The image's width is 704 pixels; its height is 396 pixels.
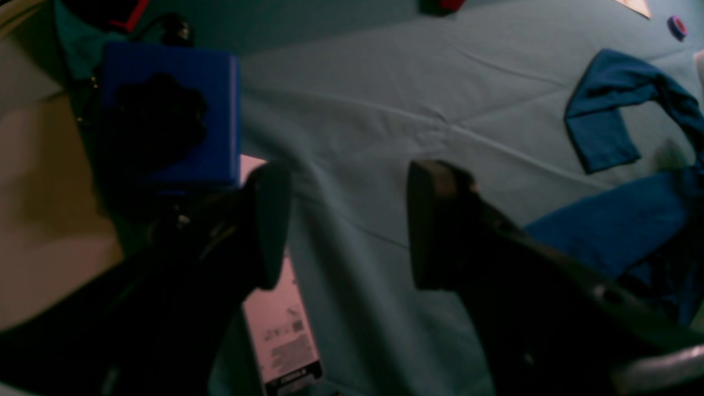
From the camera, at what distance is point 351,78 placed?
1.131ft

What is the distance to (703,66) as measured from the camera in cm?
51.1

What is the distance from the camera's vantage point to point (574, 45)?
45.1 cm

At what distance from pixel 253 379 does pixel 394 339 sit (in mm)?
124

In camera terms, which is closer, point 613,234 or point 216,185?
point 216,185

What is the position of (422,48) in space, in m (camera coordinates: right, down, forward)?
(0.088, -0.185, 0.381)

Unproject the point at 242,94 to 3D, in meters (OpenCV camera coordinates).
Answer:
(-0.109, -0.103, 0.308)

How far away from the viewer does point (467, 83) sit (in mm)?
384

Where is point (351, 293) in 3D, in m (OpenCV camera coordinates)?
(0.000, 0.088, 0.281)

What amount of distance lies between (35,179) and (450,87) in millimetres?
419

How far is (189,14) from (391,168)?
0.27 m

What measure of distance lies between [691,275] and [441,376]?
0.37 metres

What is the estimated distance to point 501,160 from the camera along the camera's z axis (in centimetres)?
36.3

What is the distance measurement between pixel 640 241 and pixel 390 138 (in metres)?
0.34

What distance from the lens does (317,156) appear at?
309 millimetres

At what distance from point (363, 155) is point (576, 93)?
33.4 cm

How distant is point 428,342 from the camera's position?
11.18 inches

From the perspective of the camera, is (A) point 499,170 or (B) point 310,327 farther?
(A) point 499,170

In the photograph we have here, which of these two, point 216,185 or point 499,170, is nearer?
point 216,185

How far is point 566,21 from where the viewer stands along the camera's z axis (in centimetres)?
46.2

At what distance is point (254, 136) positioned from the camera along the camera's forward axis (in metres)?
0.30
